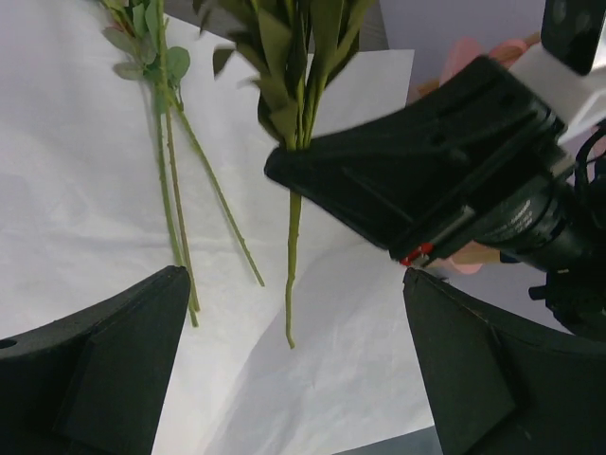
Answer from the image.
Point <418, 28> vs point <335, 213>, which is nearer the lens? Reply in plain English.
Point <335, 213> is nearer.
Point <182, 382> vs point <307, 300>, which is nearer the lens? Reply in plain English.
Point <182, 382> is nearer.
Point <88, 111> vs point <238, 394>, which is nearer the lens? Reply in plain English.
Point <88, 111> is nearer.
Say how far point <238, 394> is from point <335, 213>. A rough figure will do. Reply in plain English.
roughly 0.32 meters
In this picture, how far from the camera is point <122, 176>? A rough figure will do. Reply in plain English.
Estimated at 0.37 meters.
